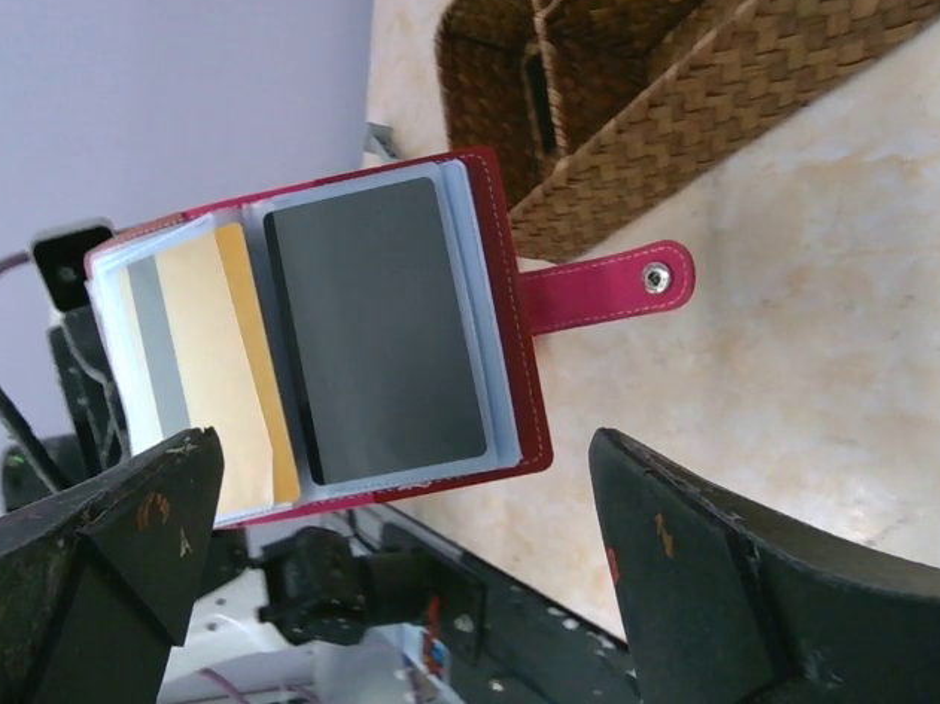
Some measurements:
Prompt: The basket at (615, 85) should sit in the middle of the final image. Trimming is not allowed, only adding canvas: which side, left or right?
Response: right

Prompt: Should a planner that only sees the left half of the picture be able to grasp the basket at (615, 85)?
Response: no

